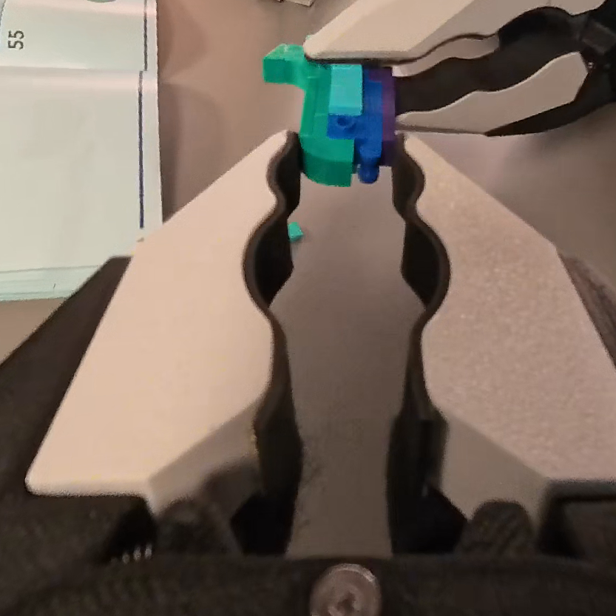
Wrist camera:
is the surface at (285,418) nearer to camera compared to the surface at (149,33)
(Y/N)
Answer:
Y
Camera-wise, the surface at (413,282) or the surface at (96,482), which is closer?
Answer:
the surface at (96,482)
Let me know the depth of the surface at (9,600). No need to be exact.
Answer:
about 6 centimeters
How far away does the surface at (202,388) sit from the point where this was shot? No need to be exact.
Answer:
about 8 centimeters
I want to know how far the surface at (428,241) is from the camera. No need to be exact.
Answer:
about 10 centimeters
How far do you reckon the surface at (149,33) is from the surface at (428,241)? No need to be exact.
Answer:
about 24 centimeters
